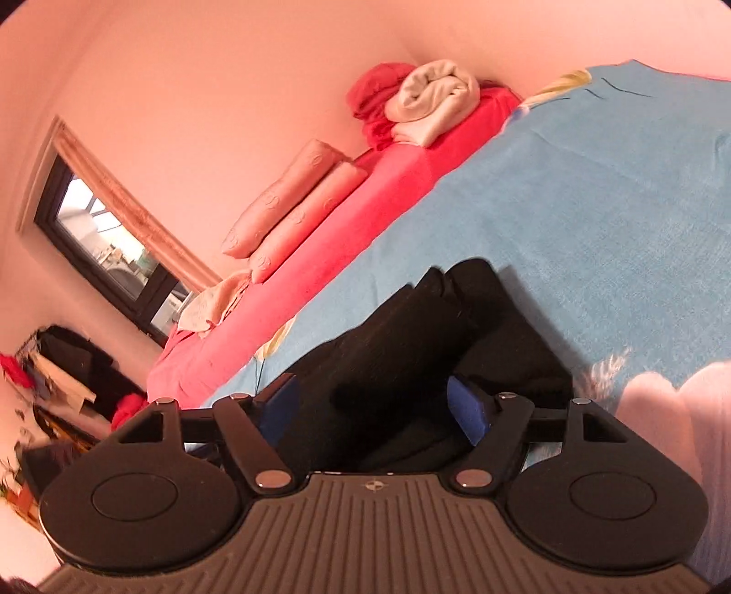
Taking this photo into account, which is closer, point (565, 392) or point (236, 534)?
point (236, 534)

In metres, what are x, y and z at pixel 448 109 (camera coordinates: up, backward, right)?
(0.480, -0.769, 0.200)

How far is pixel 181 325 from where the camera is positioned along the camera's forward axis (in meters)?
1.397

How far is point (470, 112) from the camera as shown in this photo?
789 mm

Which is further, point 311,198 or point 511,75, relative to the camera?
point 311,198

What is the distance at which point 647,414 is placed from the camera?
0.108 meters

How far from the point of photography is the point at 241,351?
1083mm

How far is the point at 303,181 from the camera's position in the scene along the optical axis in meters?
1.028

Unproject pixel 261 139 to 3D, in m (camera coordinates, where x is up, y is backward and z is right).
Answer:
(0.740, -1.428, -0.515)

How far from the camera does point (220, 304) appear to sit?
1351 millimetres

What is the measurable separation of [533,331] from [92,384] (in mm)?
2714

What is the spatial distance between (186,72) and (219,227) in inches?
33.07

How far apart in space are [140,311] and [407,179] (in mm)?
2243

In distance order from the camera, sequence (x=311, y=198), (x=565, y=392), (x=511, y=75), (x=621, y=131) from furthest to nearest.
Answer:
1. (x=311, y=198)
2. (x=511, y=75)
3. (x=621, y=131)
4. (x=565, y=392)

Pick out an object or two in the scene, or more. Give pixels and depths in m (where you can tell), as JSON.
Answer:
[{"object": "bedsheet", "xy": [594, 206], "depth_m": 0.211}, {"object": "pants", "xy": [411, 357]}]

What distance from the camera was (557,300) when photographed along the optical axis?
0.193 m

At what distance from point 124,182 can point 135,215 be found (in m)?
0.198

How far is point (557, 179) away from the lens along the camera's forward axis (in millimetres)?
265
